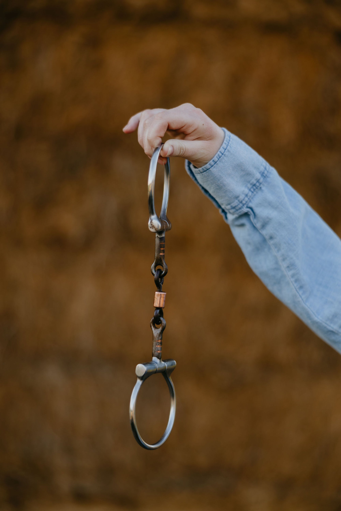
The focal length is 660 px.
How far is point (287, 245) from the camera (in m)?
0.680
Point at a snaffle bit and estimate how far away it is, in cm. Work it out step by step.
Pixel: (160, 304)
Edges: (152, 447), (162, 143)
Span in pixels = sqrt((162 - 152)^2 + (447 - 143)^2) = 304 px
Actual span: about 28.2 cm
Depth = focal length * actual span / span in pixels = 660 * 28.2 / 304 = 61.2 cm
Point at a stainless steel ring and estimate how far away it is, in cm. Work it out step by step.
Pixel: (153, 216)
Edges: (158, 145), (159, 231)
Span in pixels = sqrt((159 - 158)^2 + (231 - 145)^2) = 86 px
Actual span: about 7.7 cm
Depth = focal length * actual span / span in pixels = 660 * 7.7 / 86 = 59.1 cm
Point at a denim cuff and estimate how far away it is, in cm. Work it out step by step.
Pixel: (231, 175)
Edges: (210, 199), (252, 149)
Span in pixels = sqrt((252 - 210)^2 + (199 - 149)^2) = 65 px
Actual span: about 6.6 cm
Depth = focal length * actual span / span in pixels = 660 * 6.6 / 65 = 67.0 cm
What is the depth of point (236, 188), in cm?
66.8
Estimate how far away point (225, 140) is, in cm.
65.0
